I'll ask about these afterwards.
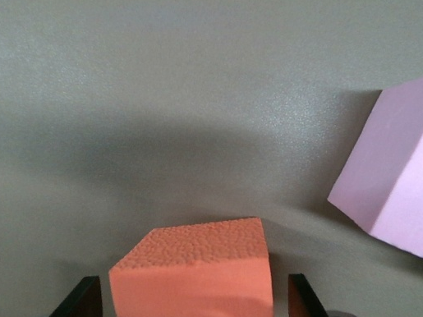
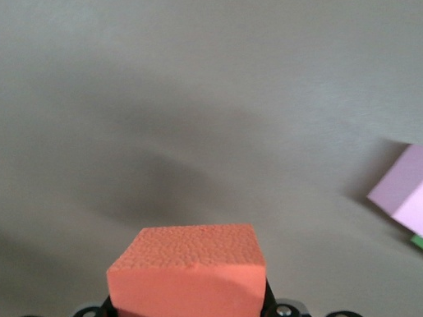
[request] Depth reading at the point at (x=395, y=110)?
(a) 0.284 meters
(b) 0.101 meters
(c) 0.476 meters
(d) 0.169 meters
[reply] a
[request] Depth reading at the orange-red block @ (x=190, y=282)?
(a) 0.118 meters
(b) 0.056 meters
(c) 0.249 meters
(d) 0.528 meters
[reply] a
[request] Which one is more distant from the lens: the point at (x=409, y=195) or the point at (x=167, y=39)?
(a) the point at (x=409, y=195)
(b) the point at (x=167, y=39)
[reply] b
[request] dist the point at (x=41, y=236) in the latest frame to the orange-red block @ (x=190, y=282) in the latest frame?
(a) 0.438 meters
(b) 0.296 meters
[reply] b
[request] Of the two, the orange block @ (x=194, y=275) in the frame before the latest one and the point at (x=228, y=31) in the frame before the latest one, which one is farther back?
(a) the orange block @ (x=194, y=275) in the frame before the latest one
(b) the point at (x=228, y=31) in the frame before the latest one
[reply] b
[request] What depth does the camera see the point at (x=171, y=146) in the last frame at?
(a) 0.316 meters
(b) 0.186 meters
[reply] a
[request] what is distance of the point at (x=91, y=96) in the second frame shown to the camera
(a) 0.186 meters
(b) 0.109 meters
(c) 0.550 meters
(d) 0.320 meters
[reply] d
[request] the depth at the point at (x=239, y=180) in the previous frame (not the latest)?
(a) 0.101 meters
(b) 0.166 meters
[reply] b
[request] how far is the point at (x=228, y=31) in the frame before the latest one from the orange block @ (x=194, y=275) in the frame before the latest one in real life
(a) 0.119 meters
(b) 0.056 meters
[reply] a
